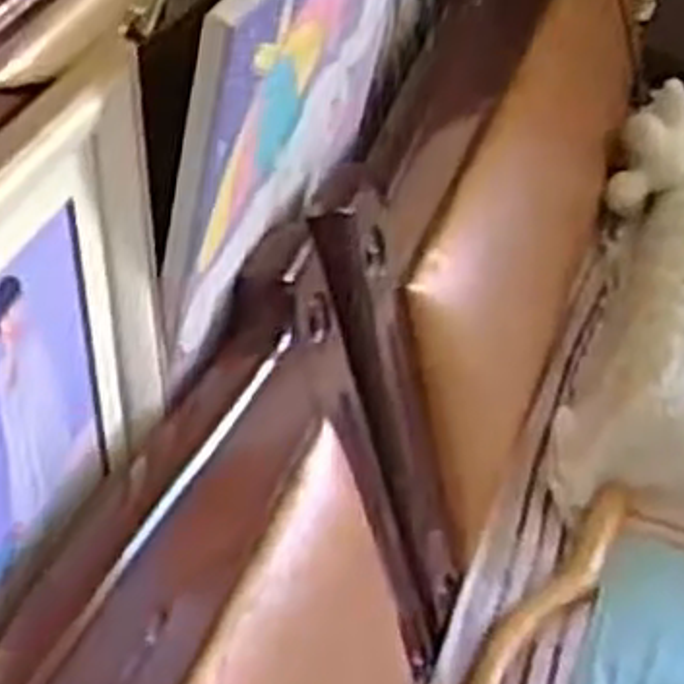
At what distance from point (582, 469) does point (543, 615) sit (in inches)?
4.88

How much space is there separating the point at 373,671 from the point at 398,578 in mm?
103

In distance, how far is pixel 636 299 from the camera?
124.7 centimetres

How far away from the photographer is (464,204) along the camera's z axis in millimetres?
1007

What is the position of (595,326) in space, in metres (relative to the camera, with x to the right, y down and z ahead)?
(0.228, -0.015, 1.263)

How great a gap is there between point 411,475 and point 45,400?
37.8 cm

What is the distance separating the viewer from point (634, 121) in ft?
4.44

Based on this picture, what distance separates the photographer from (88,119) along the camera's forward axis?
57.5 centimetres

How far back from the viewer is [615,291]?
128.0 centimetres

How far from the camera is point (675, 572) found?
107.2 centimetres

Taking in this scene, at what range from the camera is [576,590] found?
1.04 m

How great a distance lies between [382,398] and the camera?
2.926 feet

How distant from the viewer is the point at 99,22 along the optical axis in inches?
23.55

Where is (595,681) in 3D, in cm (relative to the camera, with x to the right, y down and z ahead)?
(17.5, 23.6, 99.0)

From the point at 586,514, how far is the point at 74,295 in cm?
58.4

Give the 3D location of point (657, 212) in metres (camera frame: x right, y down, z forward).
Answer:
(0.293, -0.123, 1.305)

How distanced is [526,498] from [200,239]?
1.651ft

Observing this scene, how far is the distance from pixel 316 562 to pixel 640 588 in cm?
37.2

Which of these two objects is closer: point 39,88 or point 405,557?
point 39,88
